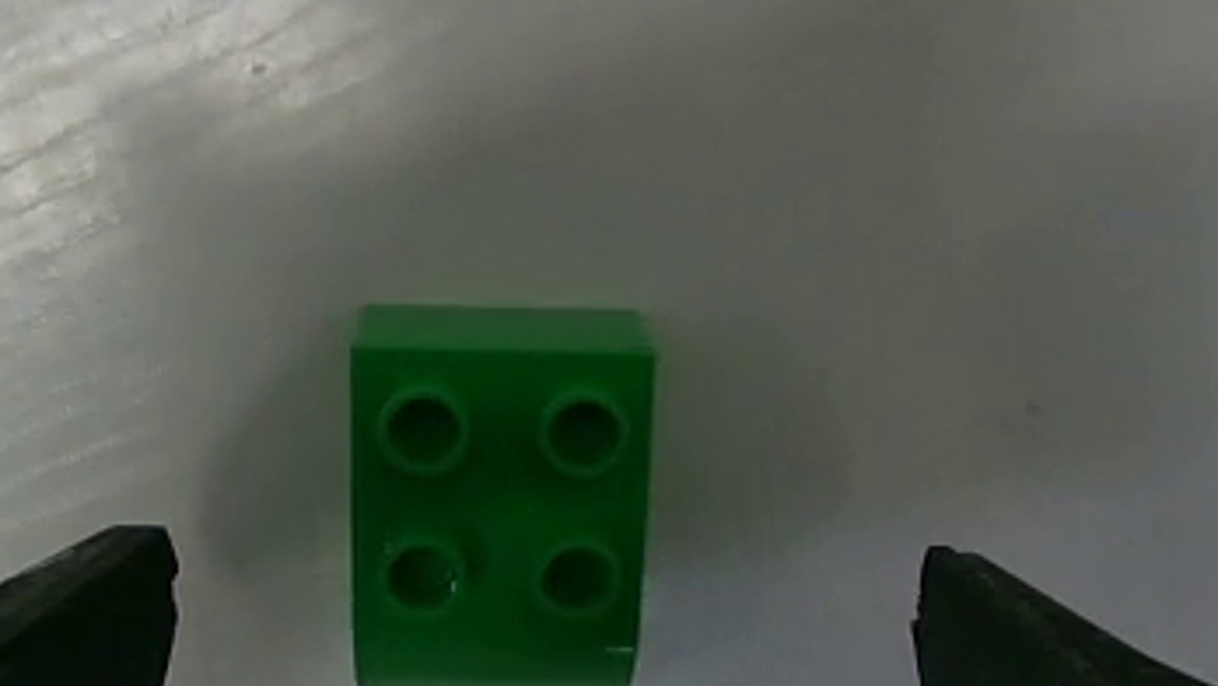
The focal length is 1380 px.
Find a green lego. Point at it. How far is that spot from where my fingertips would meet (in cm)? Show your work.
Where the fingertips would meet: at (535, 572), depth ≈ 14.9 cm
Green lego: at (498, 502), depth ≈ 14.4 cm
Ahead = object depth - fingertip depth = 14.4 - 14.9 = -0.5 cm
Right of the fingertips ≈ -0.4 cm
Down from the fingertips ≈ -0.8 cm
Distance = sqrt(ahead^2 + right^2 + down^2) = sqrt((-0.5)^2 + (-0.4)^2 + (-0.8)^2) = 1.0 cm
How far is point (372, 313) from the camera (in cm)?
15.3
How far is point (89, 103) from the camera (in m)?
0.147
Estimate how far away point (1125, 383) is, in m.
0.165
